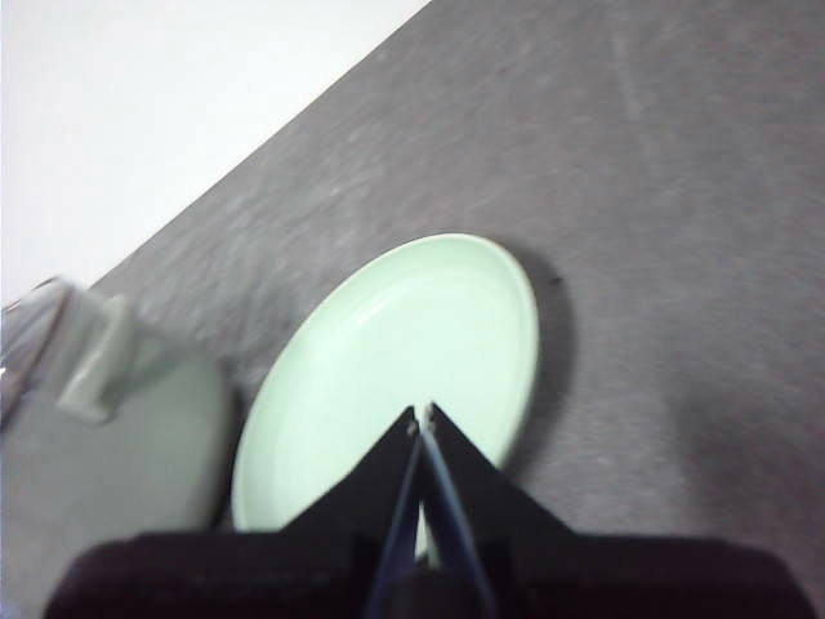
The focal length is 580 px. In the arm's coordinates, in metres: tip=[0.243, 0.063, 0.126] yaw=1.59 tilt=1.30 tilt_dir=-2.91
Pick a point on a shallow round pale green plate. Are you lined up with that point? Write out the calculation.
Shallow round pale green plate: at (433, 323)
Going straight down, the gripper lands at: (619, 597)
Offset right in the image ≈ -0.063 m
Offset up in the image ≈ 0.162 m
Image right, in the arm's axes = (cos(yaw), sin(yaw)) = (cos(1.59), sin(1.59)) = (-0.019, 1.000)
Image up, in the arm's axes = (-sin(yaw), cos(yaw)) = (-1.000, -0.019)
Move = offset right · image right + offset up · image up = -0.063 · (-0.019, 1.000) + 0.162 · (-1.000, -0.019) = (-0.161, -0.066) m
Target = tip + move = (0.243, 0.063) + (-0.161, -0.066) = (0.082, -0.003) m
Distance to move = √((-0.161)² + (-0.066)²) = 0.174 m
Lined up (within 0.02 m)? 0.174 ≥ 0.02, so no
